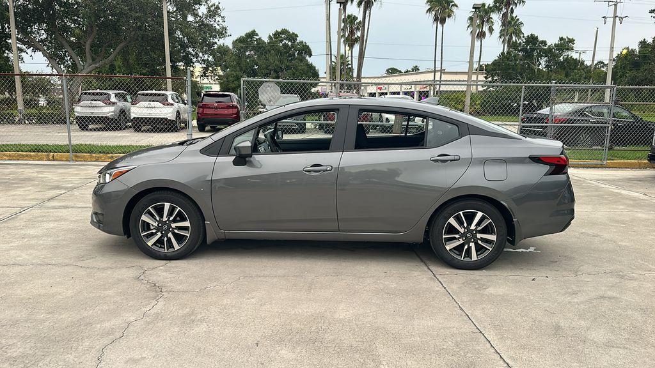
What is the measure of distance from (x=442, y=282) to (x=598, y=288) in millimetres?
1326

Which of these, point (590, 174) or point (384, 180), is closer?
point (384, 180)

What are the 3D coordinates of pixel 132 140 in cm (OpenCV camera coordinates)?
(-589, -131, 1458)

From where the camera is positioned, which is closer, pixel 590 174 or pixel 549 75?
pixel 590 174

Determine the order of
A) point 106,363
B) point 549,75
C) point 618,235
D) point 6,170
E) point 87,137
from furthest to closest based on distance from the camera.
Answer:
1. point 549,75
2. point 87,137
3. point 6,170
4. point 618,235
5. point 106,363

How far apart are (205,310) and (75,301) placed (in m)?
1.03

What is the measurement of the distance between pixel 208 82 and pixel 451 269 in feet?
238

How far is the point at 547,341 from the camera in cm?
321

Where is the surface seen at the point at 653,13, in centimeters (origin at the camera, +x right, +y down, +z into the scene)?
(2798, -1469, 4141)

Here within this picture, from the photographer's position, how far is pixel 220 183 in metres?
4.51

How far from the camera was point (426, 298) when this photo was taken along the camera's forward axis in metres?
3.87

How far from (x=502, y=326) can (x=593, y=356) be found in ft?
1.93

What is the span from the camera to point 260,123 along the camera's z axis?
4.64m

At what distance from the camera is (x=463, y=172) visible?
14.3 ft

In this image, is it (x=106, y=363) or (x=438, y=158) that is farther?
(x=438, y=158)

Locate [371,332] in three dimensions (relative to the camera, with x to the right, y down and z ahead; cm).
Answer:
(30, 101, 329)

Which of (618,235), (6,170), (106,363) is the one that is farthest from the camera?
(6,170)

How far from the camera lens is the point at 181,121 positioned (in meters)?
19.3

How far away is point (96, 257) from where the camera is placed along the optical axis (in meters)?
4.74

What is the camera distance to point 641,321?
3.51 metres

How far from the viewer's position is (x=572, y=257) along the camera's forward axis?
4.98 meters

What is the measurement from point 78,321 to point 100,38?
29.2m

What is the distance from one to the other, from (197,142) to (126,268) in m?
1.38
